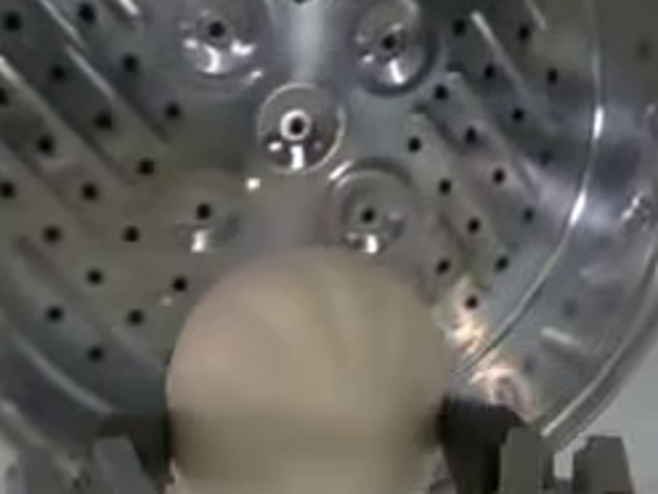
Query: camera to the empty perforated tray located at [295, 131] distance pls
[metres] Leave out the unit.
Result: 0.36
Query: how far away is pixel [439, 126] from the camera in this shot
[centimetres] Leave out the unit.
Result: 39
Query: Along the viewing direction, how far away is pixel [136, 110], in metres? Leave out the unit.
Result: 0.34
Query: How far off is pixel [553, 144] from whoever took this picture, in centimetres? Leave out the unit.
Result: 41
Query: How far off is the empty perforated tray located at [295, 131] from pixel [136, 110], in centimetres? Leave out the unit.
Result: 7
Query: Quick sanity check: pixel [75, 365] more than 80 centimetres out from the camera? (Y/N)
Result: N.
